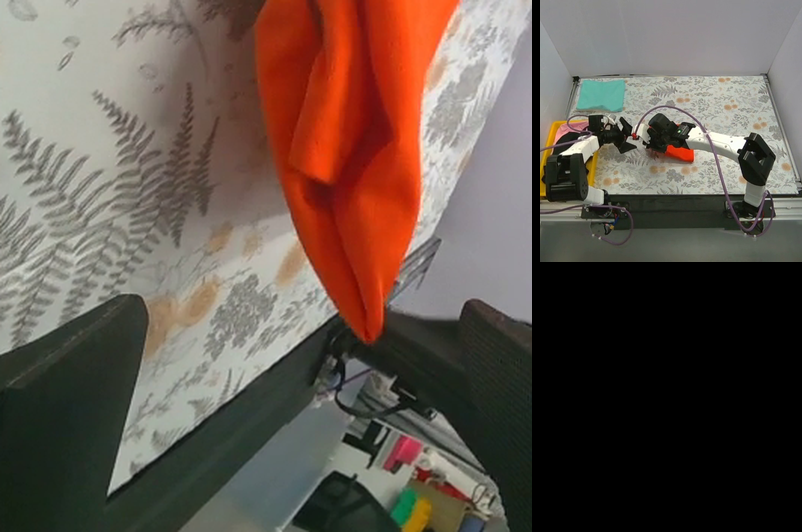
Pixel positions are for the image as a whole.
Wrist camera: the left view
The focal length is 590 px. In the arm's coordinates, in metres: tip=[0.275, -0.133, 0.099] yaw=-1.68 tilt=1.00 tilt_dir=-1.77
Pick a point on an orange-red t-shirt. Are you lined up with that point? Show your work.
Orange-red t-shirt: at (360, 96)
Spot straight below the gripper: (58, 168)
Error right in the image ≈ 0.072 m
Error up in the image ≈ 0.006 m
Image right, in the arm's axes = (cos(yaw), sin(yaw)) = (cos(-1.68), sin(-1.68)) = (-0.109, -0.994)
Image up, in the arm's axes = (-sin(yaw), cos(yaw)) = (0.994, -0.109)
Move = error right * image right + error up * image up = 0.072 * (-0.109, -0.994) + 0.006 * (0.994, -0.109) = (-0.002, -0.072) m
Goal = tip + move = (0.275, -0.133) + (-0.002, -0.072) = (0.273, -0.205) m
Length of the move = sqrt((-0.002)^2 + (-0.072)^2) = 0.072 m
Lined up (within 0.02 m)? 0.072 >= 0.02, so no
